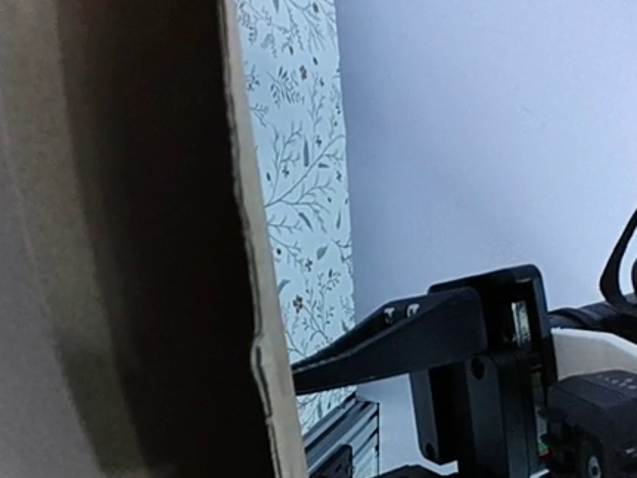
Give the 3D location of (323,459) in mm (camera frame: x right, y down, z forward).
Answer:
(8, 262, 560)

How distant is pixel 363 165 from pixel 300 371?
1.834 ft

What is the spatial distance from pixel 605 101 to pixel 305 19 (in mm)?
381

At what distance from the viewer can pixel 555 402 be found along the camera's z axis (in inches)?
4.79

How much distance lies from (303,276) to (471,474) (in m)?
0.360

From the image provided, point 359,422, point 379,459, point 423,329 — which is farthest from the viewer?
point 379,459

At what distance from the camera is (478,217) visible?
630 millimetres

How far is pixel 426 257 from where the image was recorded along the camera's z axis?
663 millimetres

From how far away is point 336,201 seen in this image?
60.0 centimetres

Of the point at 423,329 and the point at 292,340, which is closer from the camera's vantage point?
the point at 423,329

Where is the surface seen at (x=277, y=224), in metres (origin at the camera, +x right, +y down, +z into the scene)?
(-0.038, -0.013, 0.475)

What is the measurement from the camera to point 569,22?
55.5 cm

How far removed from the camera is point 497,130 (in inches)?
24.02

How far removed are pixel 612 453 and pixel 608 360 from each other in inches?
2.12

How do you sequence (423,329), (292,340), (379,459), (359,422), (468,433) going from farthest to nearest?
(379,459) → (359,422) → (292,340) → (468,433) → (423,329)

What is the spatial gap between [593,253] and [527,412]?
500 millimetres

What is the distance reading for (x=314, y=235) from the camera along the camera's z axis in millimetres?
543

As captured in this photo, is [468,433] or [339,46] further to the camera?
[339,46]

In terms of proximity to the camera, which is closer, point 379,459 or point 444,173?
point 444,173

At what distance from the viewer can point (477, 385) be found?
16.0 centimetres

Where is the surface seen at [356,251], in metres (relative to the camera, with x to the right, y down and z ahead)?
(0.053, 0.017, 0.704)

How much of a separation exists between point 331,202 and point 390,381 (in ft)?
0.964

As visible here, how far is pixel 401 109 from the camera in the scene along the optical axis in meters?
0.663
